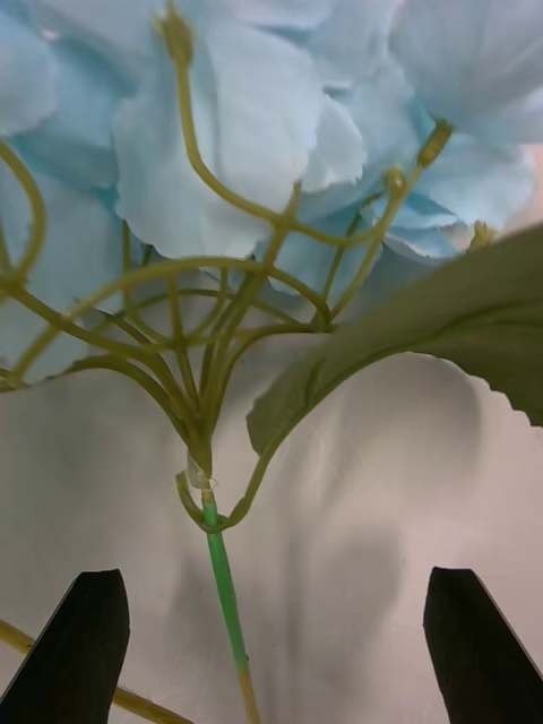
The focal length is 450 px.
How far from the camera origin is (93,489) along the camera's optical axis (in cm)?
12.8

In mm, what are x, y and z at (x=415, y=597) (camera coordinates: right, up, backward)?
(41, -64, -121)

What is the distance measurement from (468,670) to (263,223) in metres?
0.094

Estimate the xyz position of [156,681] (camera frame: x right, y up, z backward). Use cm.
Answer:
(-3.1, -9.1, -12.5)

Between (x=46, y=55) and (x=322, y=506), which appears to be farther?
(x=322, y=506)

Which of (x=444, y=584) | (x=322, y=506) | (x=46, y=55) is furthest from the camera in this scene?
(x=322, y=506)

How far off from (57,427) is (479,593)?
11.6cm

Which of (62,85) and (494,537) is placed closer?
(62,85)

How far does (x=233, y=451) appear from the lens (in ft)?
0.411

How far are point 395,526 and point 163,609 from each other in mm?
70

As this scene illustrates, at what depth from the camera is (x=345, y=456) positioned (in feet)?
0.404

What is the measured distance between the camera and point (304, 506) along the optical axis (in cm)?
12.4

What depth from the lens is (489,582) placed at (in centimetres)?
12.0

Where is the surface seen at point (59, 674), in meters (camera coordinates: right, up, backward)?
(-0.035, -0.053, -0.074)

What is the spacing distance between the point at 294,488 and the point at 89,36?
109 millimetres

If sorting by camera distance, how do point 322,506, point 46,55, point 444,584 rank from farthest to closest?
point 322,506 > point 444,584 > point 46,55

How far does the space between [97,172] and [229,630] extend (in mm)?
120

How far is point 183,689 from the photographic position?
0.409ft

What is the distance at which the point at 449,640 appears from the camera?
0.311ft

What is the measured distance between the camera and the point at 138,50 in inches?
2.95

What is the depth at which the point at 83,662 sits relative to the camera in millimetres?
81

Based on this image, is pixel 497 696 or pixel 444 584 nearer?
pixel 497 696
